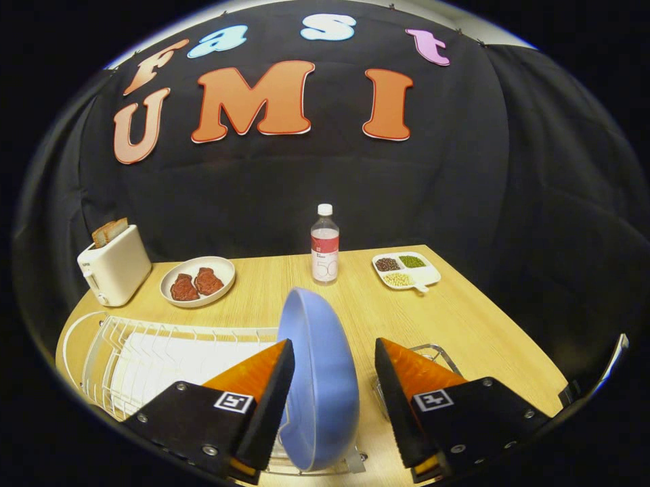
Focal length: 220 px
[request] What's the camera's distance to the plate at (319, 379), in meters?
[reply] The plate at (319, 379) sits about 0.097 m away.
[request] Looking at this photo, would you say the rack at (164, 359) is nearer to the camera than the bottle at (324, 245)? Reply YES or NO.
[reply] YES
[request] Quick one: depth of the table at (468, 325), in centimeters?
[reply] 32.7 cm.
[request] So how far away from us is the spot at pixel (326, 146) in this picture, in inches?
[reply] 22.7 in.
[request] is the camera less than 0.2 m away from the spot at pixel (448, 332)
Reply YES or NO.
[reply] NO
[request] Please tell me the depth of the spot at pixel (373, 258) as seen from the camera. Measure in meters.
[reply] Maybe 0.579 m.
